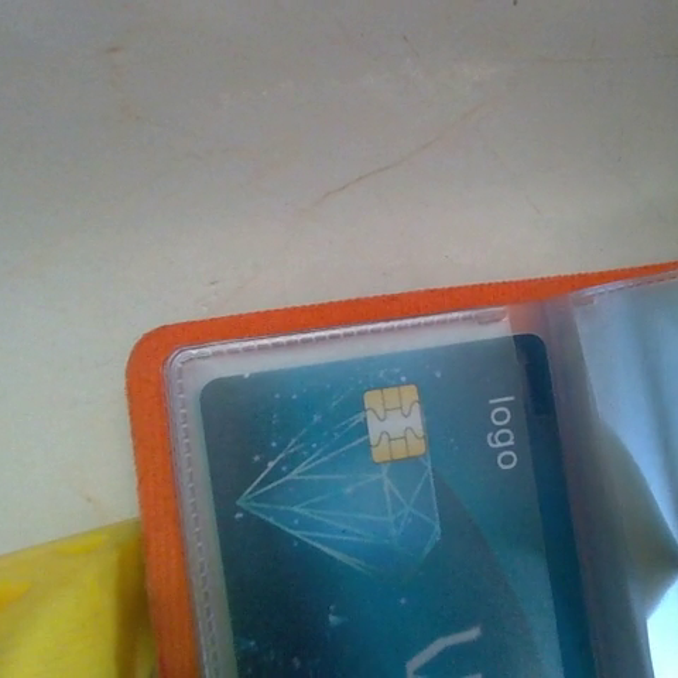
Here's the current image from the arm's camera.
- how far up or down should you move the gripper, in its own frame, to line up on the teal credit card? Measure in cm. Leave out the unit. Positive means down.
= -1.3
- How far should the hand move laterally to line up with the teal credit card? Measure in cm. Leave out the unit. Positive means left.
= 0.6
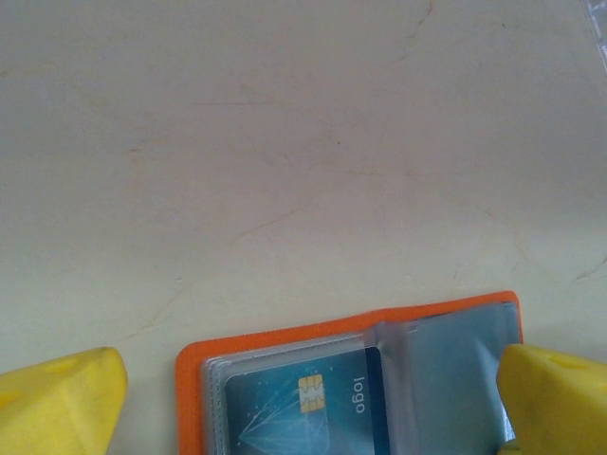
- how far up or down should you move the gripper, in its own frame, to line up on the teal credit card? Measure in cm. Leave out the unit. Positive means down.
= 3.5
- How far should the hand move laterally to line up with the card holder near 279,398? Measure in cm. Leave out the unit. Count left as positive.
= 1.0
